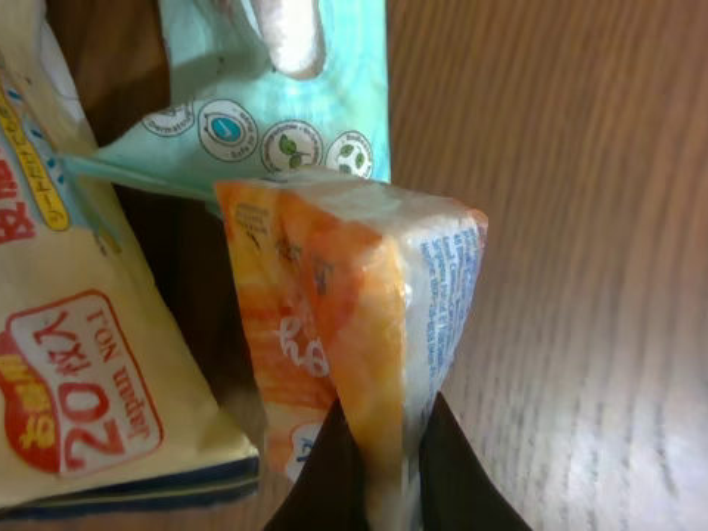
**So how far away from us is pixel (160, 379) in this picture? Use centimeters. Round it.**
Pixel (160, 379) sits about 11 centimeters away.

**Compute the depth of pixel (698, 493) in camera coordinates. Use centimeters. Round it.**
Looks like 15 centimeters.

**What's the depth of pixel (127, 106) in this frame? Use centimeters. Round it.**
15 centimeters or so.

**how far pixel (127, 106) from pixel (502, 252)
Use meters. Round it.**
Around 0.12 meters.

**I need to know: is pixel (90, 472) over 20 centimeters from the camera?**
no

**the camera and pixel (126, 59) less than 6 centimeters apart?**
no

